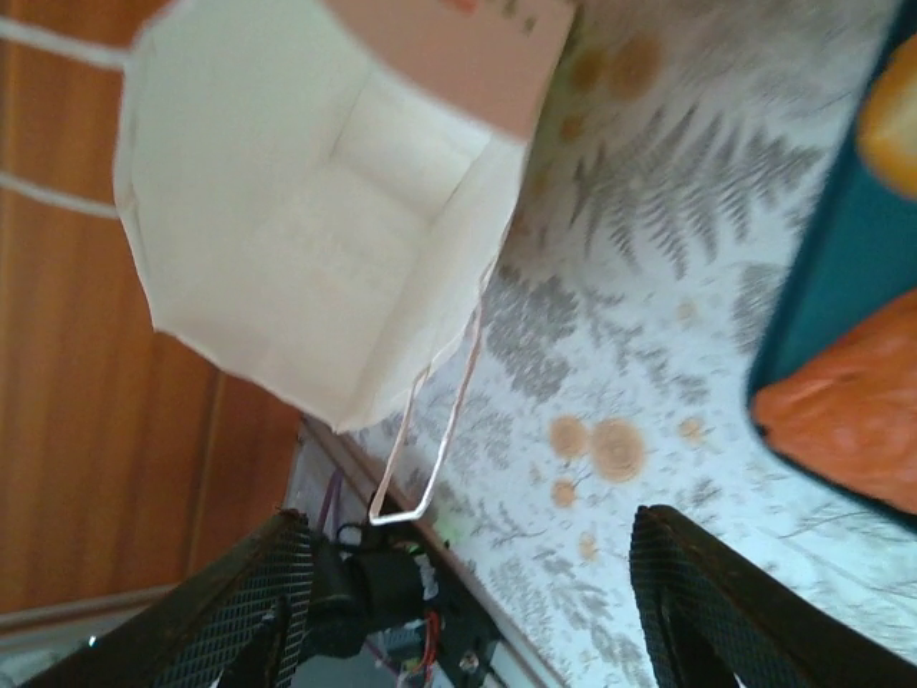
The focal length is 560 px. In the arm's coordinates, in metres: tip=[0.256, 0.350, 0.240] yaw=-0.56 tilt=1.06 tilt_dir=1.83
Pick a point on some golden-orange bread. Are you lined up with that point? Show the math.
Golden-orange bread: pixel (841, 416)
Going straight down, the gripper lands at: (866, 483)
Error right in the image ≈ -0.004 m
Error up in the image ≈ 0.026 m
Image right, in the arm's axes = (cos(yaw), sin(yaw)) = (cos(-0.56), sin(-0.56)) = (0.847, -0.531)
Image up, in the arm's axes = (-sin(yaw), cos(yaw)) = (0.531, 0.847)
Move = error right × image right + error up × image up = -0.004 × (0.847, -0.531) + 0.026 × (0.531, 0.847) = (0.010, 0.024) m
New position = tip + move = (0.256, 0.350) + (0.010, 0.024) = (0.266, 0.374) m
Distance to move = √(0.010² + 0.024²) = 0.026 m
Lined up (within 0.02 m)? 0.026 ≥ 0.02, so no
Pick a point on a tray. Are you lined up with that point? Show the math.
Tray: pixel (854, 264)
Going straight down, the gripper lands at: (866, 483)
Error right in the image ≈ -0.004 m
Error up in the image ≈ 0.092 m
Image right, in the arm's axes = (cos(yaw), sin(yaw)) = (cos(-0.56), sin(-0.56)) = (0.847, -0.531)
Image up, in the arm's axes = (-sin(yaw), cos(yaw)) = (0.531, 0.847)
Move = error right × image right + error up × image up = -0.004 × (0.847, -0.531) + 0.092 × (0.531, 0.847) = (0.045, 0.080) m
New position = tip + move = (0.256, 0.350) + (0.045, 0.080) = (0.301, 0.430) m
Distance to move = √(0.045² + 0.080²) = 0.092 m
Lined up (within 0.02 m)? 0.092 ≥ 0.02, so no
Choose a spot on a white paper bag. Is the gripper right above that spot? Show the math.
White paper bag: pixel (320, 161)
Going straight down, the gripper lands at: (866, 483)
Error right in the image ≈ -0.287 m
Error up in the image ≈ 0.224 m
Image right, in the arm's axes = (cos(yaw), sin(yaw)) = (cos(-0.56), sin(-0.56)) = (0.847, -0.531)
Image up, in the arm's axes = (-sin(yaw), cos(yaw)) = (0.531, 0.847)
Move = error right × image right + error up × image up = -0.287 × (0.847, -0.531) + 0.224 × (0.531, 0.847) = (-0.124, 0.342) m
New position = tip + move = (0.256, 0.350) + (-0.124, 0.342) = (0.132, 0.692) m
Distance to move = √((-0.124)² + 0.342²) = 0.364 m
Lined up (within 0.02 m)? 0.364 ≥ 0.02, so no
